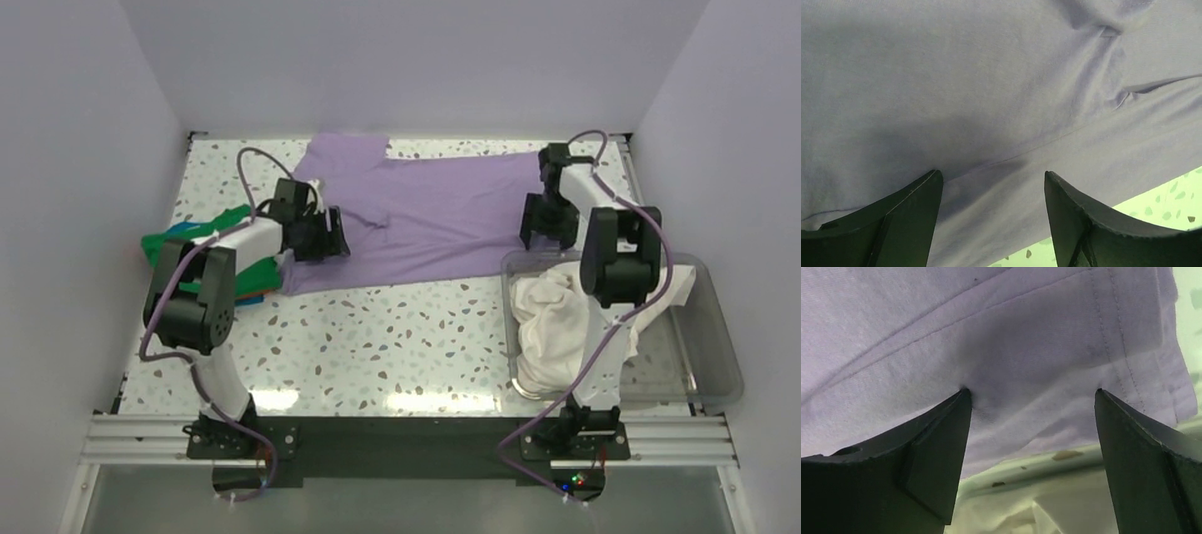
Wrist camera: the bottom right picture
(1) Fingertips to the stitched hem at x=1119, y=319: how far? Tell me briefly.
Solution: 2.2 in from the fingertips.
